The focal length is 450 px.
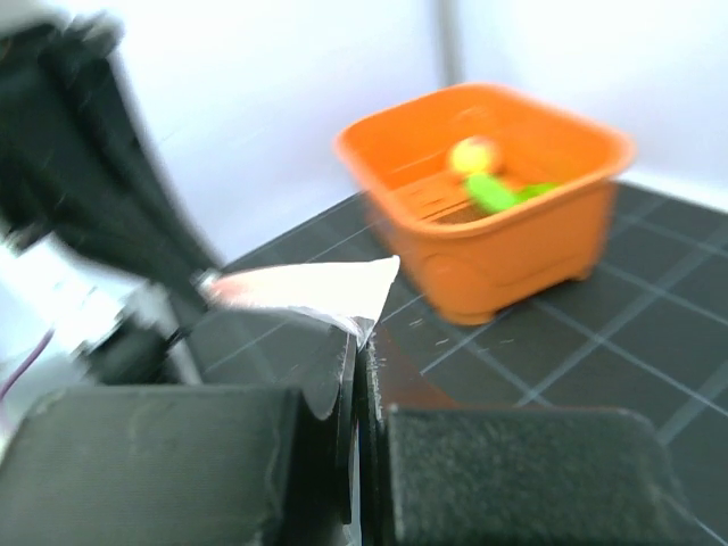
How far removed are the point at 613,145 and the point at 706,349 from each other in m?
0.240

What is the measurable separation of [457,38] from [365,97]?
21.5 centimetres

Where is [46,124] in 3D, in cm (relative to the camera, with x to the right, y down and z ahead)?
(-12.8, -5.9, 17.6)

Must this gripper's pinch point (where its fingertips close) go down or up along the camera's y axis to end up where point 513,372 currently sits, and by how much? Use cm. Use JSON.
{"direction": "down", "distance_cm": 9.5}

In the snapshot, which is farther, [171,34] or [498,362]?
[171,34]

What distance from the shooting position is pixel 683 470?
31mm

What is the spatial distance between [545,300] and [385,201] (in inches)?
9.61

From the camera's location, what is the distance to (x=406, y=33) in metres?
0.873

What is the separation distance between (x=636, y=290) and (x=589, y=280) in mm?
54

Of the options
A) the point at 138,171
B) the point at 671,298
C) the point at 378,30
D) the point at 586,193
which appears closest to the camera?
the point at 138,171

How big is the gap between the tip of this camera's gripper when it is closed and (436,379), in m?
0.395

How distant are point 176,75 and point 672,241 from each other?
0.761 m

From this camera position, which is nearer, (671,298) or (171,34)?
(671,298)

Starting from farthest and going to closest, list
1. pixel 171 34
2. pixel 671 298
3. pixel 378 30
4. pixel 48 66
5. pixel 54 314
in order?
1. pixel 378 30
2. pixel 171 34
3. pixel 671 298
4. pixel 54 314
5. pixel 48 66

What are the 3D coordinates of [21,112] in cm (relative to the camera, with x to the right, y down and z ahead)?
(-13.1, -6.1, 16.8)

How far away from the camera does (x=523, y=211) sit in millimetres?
452

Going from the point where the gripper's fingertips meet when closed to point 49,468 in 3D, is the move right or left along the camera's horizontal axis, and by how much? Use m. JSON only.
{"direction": "left", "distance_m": 0.019}

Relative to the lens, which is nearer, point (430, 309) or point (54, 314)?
point (54, 314)

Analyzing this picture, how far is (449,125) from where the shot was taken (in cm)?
77.4

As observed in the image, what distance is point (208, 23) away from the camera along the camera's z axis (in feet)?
2.237

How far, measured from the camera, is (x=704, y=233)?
0.591 meters

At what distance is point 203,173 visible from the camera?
77.0 centimetres

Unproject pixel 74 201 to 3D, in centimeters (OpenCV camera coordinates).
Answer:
(-12.5, -3.0, 19.0)

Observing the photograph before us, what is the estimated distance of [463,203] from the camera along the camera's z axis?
0.746m

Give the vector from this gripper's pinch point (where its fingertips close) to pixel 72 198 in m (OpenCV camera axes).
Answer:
(-0.123, -0.050, 0.039)

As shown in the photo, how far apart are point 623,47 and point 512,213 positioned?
1.267ft

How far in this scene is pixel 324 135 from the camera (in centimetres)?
86.7
